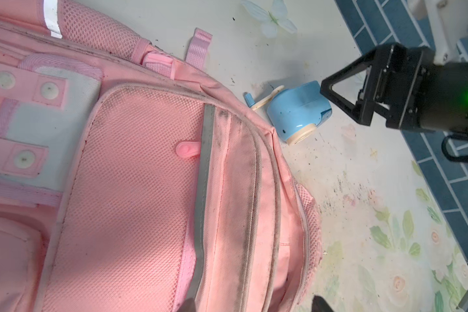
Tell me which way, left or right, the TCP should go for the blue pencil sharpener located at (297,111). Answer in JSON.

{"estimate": "right"}

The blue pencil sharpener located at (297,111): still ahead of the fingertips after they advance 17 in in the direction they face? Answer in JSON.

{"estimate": false}

